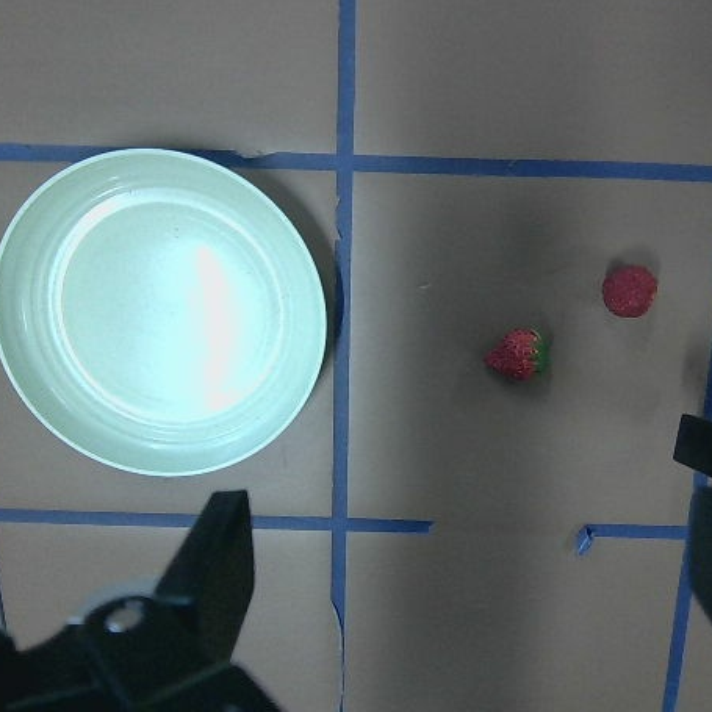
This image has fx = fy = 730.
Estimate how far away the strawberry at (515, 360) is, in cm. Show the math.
Actual size ≈ 3.2 cm
Opposite edges: (502, 374), (540, 337)
Size in the image = √((540 - 502)² + (374 - 337)²) = 53 px
Depth = focal length × actual size / size in the image = 730 × 3.2 / 53 = 44.1 cm
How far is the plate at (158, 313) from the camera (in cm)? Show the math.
Actual size ≈ 19.4 cm
Opposite edges: (5, 236), (310, 389)
Size in the image = √((310 - 5)² + (389 - 236)²) = 341 px
Depth = focal length × actual size / size in the image = 730 × 19.4 / 341 = 41.5 cm
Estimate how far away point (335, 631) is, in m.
0.507
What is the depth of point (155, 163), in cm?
41.2
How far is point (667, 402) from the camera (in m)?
0.468
